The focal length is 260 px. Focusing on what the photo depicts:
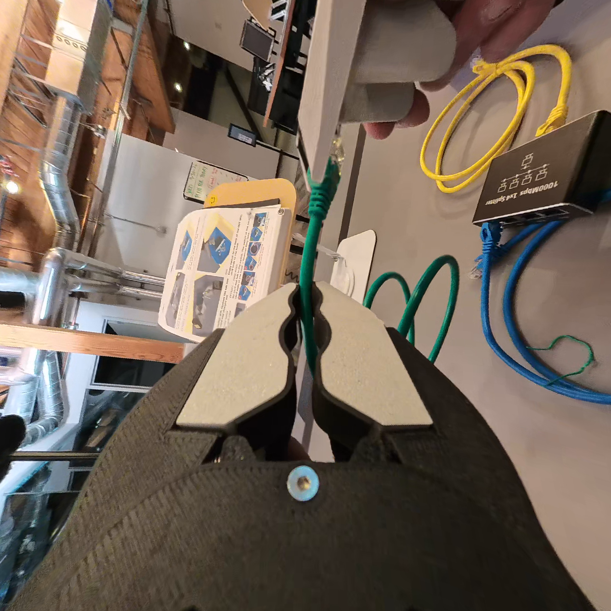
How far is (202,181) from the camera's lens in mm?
1483

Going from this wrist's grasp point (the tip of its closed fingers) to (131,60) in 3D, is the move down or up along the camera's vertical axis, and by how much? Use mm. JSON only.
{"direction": "up", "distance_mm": 3638}

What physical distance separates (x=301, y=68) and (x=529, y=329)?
3442 mm

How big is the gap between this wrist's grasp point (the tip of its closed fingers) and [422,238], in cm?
28.5

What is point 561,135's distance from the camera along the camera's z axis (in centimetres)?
18.9

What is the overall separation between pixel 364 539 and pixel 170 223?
16.614ft

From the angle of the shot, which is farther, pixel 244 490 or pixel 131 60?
pixel 131 60

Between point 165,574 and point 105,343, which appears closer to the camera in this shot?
point 165,574

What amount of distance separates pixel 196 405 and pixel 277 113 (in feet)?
10.878

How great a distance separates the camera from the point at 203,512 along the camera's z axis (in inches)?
1.78

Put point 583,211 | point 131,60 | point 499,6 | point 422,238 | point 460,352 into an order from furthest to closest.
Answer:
point 131,60 > point 422,238 > point 460,352 > point 583,211 > point 499,6

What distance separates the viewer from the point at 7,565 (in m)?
3.089

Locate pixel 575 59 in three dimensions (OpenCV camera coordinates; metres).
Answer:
(0.232, -0.212, 0.221)

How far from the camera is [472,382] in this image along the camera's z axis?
25.4 cm

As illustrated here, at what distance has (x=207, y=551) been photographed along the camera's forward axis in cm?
4.1

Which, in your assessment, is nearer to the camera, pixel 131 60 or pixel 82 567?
pixel 82 567

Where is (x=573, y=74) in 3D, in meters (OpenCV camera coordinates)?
(0.230, -0.199, 0.220)

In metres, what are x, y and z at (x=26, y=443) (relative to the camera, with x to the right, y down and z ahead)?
(-2.816, 1.388, 2.585)

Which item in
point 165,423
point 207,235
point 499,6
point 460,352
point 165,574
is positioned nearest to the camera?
point 165,574

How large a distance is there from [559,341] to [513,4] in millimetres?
208

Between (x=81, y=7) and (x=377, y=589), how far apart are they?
4502 mm

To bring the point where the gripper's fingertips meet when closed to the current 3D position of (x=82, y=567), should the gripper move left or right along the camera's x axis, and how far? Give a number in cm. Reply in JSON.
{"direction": "left", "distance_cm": 3.5}

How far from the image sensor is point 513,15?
121mm

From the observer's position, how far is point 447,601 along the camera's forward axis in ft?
0.120

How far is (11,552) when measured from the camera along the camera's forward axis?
3127 mm

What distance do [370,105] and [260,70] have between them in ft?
9.423

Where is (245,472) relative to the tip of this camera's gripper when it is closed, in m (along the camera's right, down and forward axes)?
(-0.012, 0.043, -0.092)
